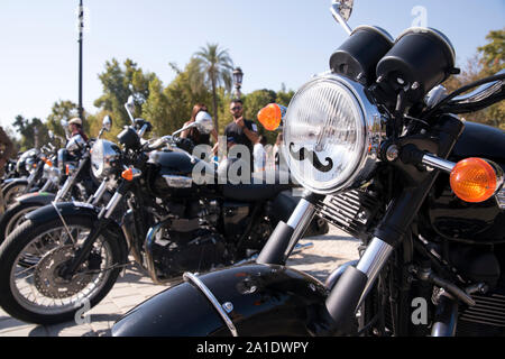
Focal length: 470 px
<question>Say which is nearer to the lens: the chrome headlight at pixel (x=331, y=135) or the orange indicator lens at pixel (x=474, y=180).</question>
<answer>the orange indicator lens</answer>
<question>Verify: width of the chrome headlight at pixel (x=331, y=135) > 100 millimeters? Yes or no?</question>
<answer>yes</answer>
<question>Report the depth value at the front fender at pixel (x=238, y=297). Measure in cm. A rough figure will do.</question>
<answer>70 centimeters</answer>
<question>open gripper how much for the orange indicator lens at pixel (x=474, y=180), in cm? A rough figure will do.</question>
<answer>7 centimeters</answer>
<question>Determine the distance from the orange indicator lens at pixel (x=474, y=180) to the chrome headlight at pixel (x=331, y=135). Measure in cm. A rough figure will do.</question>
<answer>23 centimeters</answer>
